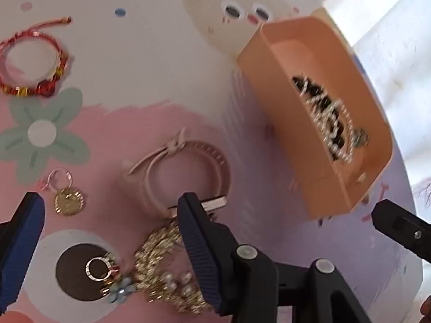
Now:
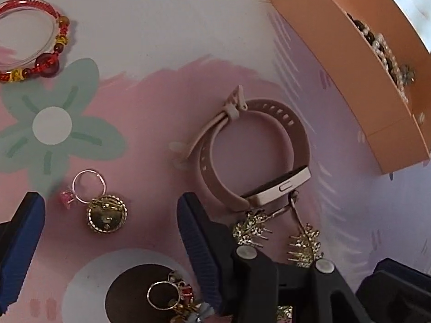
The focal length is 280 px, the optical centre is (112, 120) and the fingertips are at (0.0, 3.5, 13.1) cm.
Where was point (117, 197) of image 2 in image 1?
[78, 191]
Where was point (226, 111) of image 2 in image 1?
[166, 145]
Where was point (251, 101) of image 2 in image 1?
[191, 141]
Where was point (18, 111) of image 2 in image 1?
[19, 118]
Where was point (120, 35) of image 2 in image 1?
[104, 74]
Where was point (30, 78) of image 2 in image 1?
[32, 96]
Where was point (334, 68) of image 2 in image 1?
[278, 123]
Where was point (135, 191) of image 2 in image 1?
[91, 189]
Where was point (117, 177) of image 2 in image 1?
[80, 178]
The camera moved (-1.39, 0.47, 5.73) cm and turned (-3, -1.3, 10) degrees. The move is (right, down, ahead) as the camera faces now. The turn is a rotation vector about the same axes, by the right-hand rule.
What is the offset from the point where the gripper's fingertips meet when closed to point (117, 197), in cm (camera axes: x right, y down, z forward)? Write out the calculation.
In image 1: (78, 191)
Lens distortion: small
Corrected for the turn = (78, 191) rotated by (3, 1.3, -10) degrees = (96, 180)
Parallax in x = 96 − 117 = -21 px
Pixels from centre = 96 − 112 = -16 px
Depth = (focal length × move right − pixels from centre × move ahead) / parallax = (280 × (-1.39) − (-16) × 5.73) / (-21) = (-389.2 − (-91.68)) / (-21) = -297.52 / (-21) = 14.2 cm
Right of the camera = (x − centre x) × depth / focal length = (117 − 112) × 14.2 / 280 = 0.3 cm
Down from the camera = (y − centre y) × depth / focal length = (197 − 120) × 14.2 / 280 = 3.9 cm
From the fingertips = (right, down, depth) − fingertips = (0.3, 3.9, 14.2) − (0.0, 3.5, 13.1) = (0.3, 0.4, 1.1) cm
Between the fingers? maybe
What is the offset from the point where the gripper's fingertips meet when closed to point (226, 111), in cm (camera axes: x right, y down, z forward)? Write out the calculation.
In image 1: (166, 145)
Lens distortion: too large to triangulate
Depth ≈ 13.8 cm
Right of the camera ≈ 6.0 cm
Down from the camera ≈ -0.4 cm
From the fingertips = (right, down, depth) − fingertips = (6.0, -0.4, 13.8) − (0.0, 3.5, 13.1) = (6.0, -3.9, 0.7) cm
Between the fingers? no
